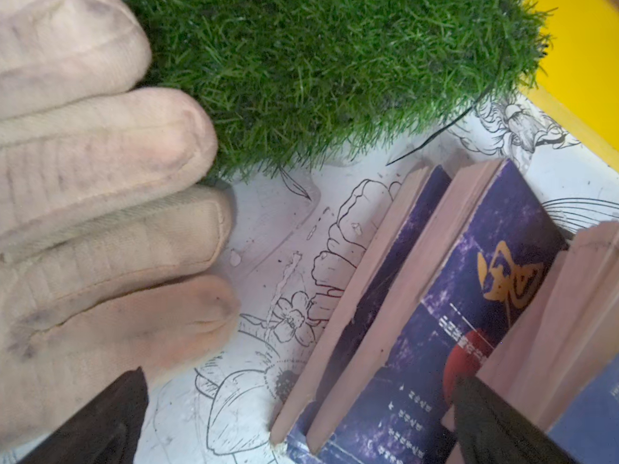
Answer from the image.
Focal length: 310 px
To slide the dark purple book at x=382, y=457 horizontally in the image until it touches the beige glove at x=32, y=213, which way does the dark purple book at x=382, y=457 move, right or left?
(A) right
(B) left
(B)
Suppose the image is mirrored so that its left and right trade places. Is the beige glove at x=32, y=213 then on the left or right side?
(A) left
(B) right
(B)
